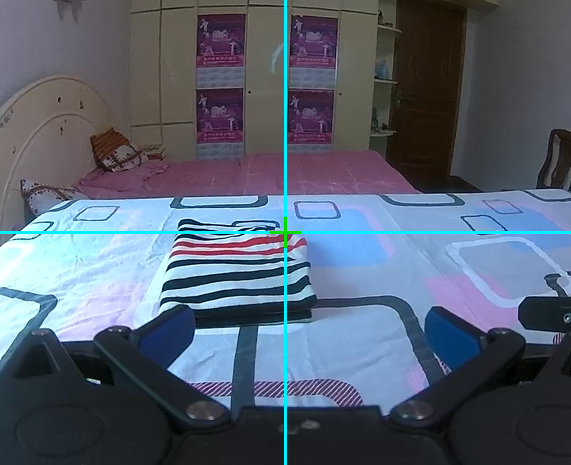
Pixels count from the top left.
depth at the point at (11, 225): 1.15 m
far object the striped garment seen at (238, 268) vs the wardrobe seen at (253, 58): The wardrobe
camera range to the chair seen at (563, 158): 2.07 m
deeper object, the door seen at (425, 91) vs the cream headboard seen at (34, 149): The door
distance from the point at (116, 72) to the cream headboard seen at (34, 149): 1.31 m
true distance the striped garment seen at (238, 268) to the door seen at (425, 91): 3.49 m
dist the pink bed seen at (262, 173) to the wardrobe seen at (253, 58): 1.30 m
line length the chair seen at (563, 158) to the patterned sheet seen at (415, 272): 2.49 m
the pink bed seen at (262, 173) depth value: 2.03 m
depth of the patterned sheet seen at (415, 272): 0.60 m
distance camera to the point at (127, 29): 2.37 m
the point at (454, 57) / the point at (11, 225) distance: 3.99 m
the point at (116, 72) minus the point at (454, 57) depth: -0.83 m
